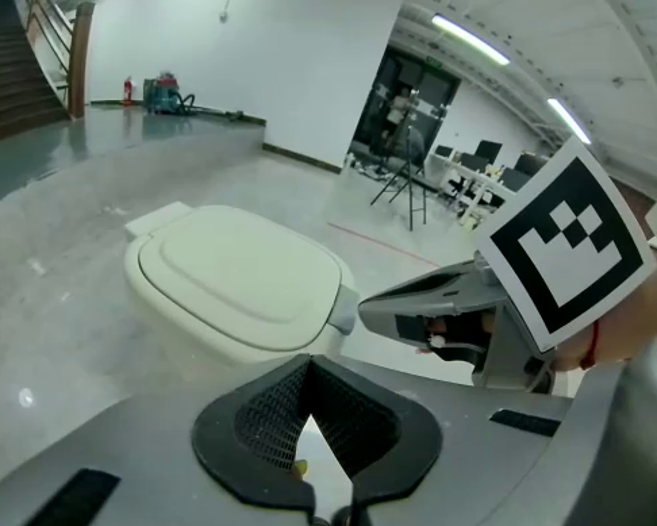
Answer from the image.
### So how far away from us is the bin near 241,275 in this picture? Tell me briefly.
That's 0.6 feet.

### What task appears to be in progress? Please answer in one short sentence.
A person appears to be using hand-held grippers to interact with a pale lidded container.

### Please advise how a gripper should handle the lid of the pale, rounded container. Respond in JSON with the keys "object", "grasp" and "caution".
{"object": "lid of the pale, rounded container", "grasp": "take hold of the lid at its rim and raise it gently", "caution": "avoid pushing hard enough to tip or slide the container"}

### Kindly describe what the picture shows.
The picture shows a wide-angle view of a large indoor space with a glossy floor, in which a pale lidded container stands before a dark gripper, a hand holds a grey device bearing a black-and-white square marker, and a staircase, a tripod and desks with monitors appear in the background.

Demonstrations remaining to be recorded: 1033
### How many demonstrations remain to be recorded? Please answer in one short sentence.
There are 1033 demonstrations remaining to be recorded.

